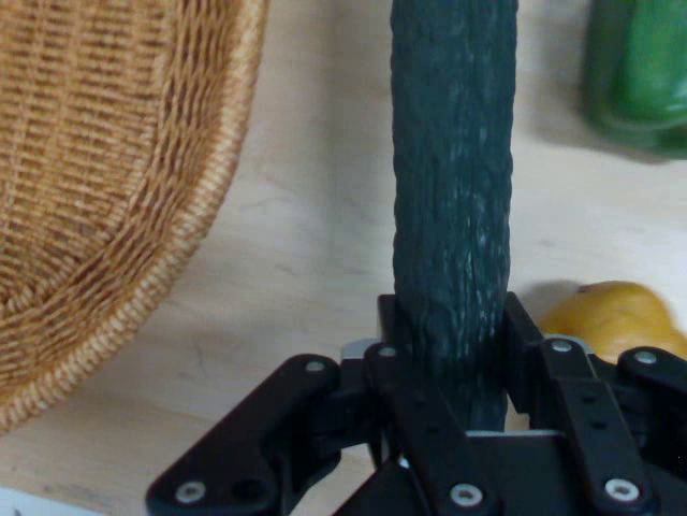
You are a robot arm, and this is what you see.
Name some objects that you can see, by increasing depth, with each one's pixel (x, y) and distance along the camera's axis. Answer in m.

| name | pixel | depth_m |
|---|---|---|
| green bottle | [634, 83] | 0.221 |
| yellow lemon | [614, 318] | 0.222 |
| brown wicker basket | [123, 123] | 0.262 |

